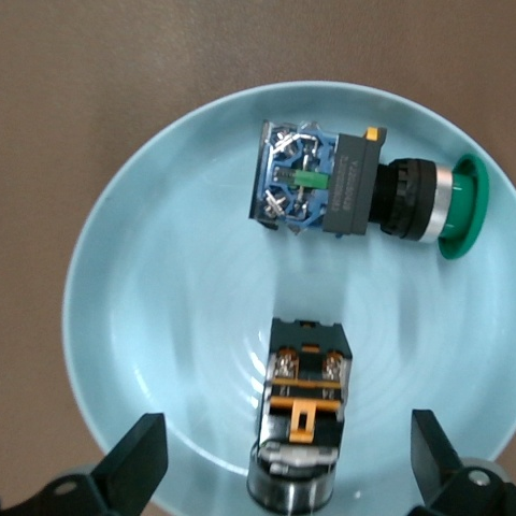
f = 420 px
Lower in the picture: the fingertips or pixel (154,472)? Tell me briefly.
Pixel (154,472) is lower in the picture.
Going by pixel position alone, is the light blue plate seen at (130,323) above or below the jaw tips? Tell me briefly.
In the photo, the light blue plate seen at (130,323) is above the jaw tips.
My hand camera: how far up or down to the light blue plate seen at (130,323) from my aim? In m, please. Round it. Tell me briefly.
Offset is 0.04 m up.
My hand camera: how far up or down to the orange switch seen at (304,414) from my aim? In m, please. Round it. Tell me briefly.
Offset is 0.01 m up.
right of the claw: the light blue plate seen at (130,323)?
no
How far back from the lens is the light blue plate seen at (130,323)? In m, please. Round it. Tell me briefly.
It's roughly 0.17 m from the lens.
